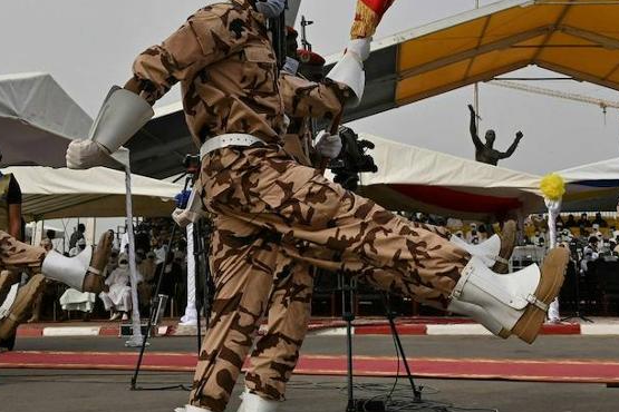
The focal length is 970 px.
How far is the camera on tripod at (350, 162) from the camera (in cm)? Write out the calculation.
Edge pixels: (349, 127), (349, 190)
Actual size ~ 35.0 cm
Size in the image = 190 - 127 = 63 px
Depth = focal length * actual size / size in the image = 970 * 35.0 / 63 = 538.9 cm
